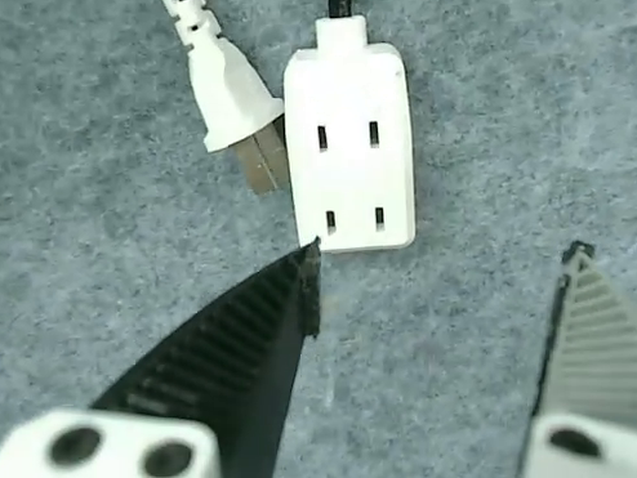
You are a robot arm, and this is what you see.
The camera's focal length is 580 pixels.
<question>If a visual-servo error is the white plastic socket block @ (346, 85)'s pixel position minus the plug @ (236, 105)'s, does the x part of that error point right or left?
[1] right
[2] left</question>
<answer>1</answer>
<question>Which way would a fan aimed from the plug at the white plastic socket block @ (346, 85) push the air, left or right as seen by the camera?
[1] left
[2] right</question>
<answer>2</answer>
